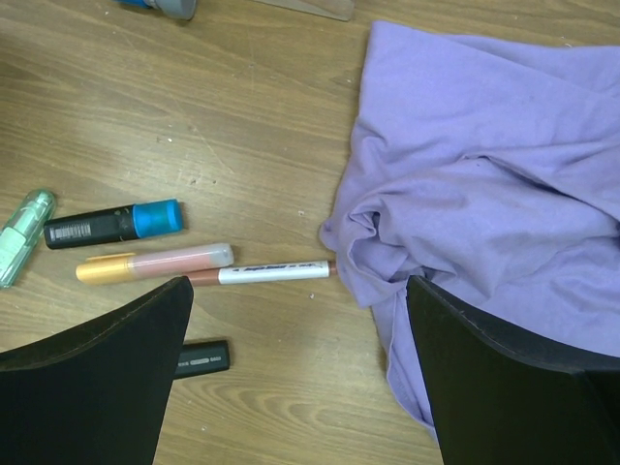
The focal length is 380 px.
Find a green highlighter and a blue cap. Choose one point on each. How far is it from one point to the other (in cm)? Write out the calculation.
Green highlighter: pixel (20, 234), depth: about 29.1 cm
Blue cap: pixel (156, 218), depth: about 28.9 cm
Gap in the image plane: about 10.8 cm
Depth gap = 29.1 - 28.9 = 0.2 cm
Distance = sqrt(gap in the image plane^2 + depth gap^2) = sqrt(10.8^2 + 0.2^2) = 10.8 cm
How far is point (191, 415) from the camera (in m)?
0.308
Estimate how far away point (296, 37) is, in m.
0.307
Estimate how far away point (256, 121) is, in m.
0.307
